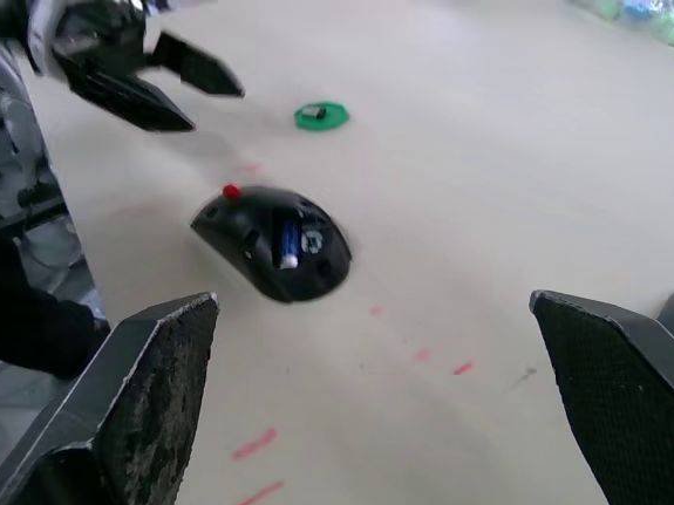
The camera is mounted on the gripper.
A rope from the camera is just long enough to reach the computer mouse. Would it reach the green disc too? no
Treating the picture as a map oriented with south at the top, which is further south: the computer mouse or the green disc? the green disc
Would the green disc need a longer hook than the computer mouse to pull it in to the camera? yes
Sorting the green disc and the computer mouse by pixel row counted from the top, smallest first, which ends up first in the list: the green disc or the computer mouse? the green disc
